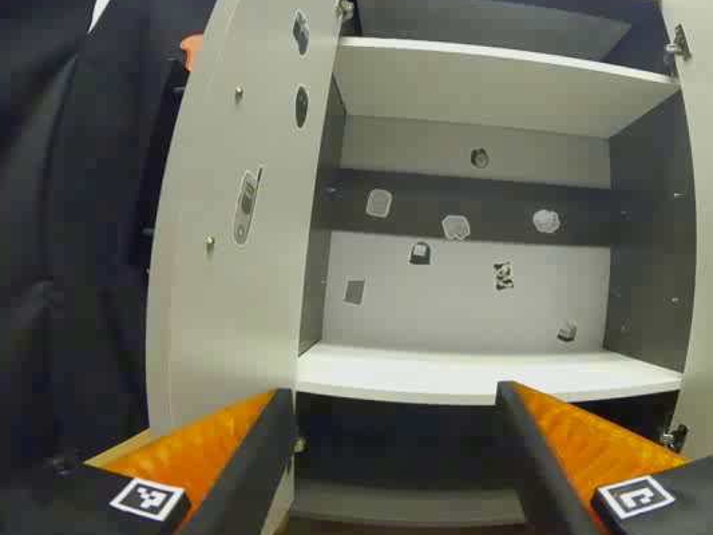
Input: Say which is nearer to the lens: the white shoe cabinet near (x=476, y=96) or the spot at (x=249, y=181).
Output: the spot at (x=249, y=181)
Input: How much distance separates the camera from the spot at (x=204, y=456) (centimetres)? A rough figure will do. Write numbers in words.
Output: eleven centimetres
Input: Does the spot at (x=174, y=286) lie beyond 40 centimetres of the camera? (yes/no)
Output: no
